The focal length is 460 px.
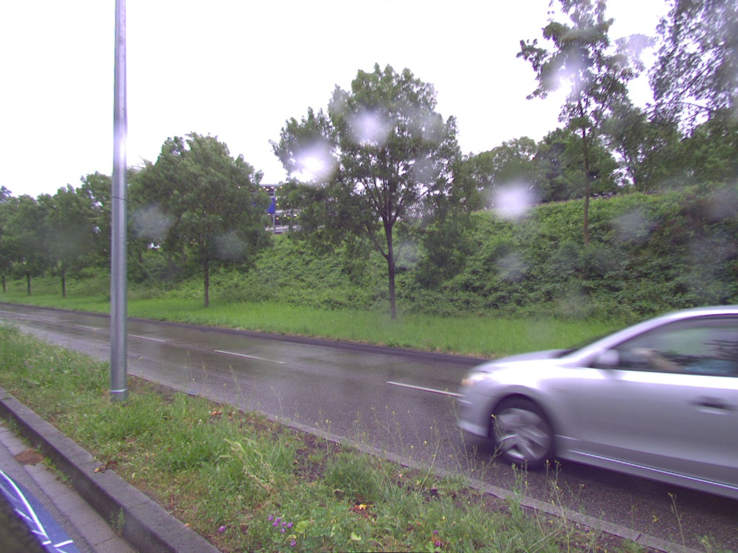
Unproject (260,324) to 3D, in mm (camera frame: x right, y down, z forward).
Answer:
(-4183, 1806, 18127)

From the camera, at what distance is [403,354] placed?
37.8ft

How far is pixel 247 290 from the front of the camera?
111ft

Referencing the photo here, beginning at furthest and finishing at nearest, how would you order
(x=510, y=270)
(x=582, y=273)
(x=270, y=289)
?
(x=270, y=289)
(x=510, y=270)
(x=582, y=273)

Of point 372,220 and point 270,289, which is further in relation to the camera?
point 270,289

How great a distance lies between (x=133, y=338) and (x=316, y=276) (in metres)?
16.1

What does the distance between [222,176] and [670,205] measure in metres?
22.3

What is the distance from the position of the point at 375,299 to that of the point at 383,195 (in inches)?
310

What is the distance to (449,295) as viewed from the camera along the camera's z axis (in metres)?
20.4

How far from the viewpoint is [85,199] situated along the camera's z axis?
3667 centimetres

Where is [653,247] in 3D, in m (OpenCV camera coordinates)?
(11.32, -1.10, 17.78)

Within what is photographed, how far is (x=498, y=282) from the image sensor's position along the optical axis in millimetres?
20435

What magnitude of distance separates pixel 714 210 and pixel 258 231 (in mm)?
21320

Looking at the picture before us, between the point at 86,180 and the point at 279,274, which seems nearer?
the point at 279,274

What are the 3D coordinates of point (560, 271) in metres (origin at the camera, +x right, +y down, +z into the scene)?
(8.13, -0.20, 19.23)

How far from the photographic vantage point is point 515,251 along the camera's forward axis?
72.5 ft

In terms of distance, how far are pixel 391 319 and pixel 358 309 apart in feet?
14.9

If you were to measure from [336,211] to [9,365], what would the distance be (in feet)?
29.2

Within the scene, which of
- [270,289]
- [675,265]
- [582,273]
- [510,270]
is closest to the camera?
[675,265]

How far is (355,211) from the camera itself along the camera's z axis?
14.3 m

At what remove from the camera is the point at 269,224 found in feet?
89.5

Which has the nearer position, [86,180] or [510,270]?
[510,270]

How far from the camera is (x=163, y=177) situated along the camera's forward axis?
24.9 meters
